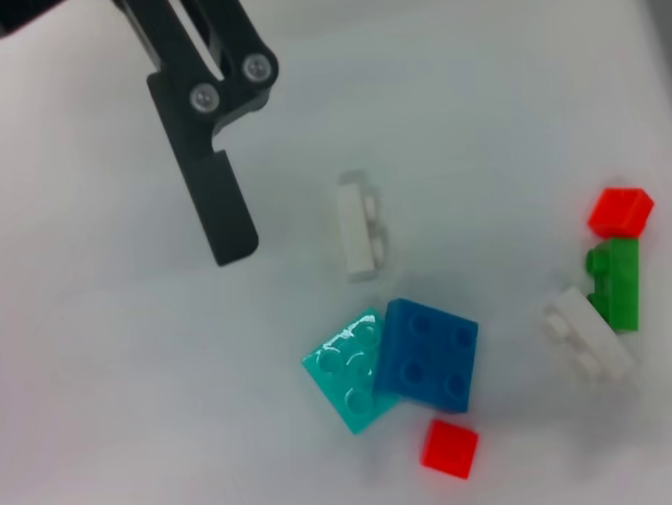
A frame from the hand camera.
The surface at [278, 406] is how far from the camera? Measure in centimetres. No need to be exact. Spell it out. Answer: twenty-three centimetres
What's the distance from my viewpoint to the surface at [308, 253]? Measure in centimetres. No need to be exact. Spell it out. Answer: twenty-four centimetres
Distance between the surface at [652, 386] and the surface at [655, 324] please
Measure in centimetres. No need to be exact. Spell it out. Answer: two centimetres
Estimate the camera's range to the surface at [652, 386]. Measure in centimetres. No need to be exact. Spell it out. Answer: twenty-three centimetres
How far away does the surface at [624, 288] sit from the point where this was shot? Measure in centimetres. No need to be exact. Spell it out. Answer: twenty-two centimetres
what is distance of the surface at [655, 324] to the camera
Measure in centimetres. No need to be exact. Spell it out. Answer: twenty-three centimetres
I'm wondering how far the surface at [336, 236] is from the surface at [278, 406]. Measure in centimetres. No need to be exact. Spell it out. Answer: six centimetres
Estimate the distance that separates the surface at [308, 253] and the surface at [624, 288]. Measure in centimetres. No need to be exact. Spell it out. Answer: eleven centimetres
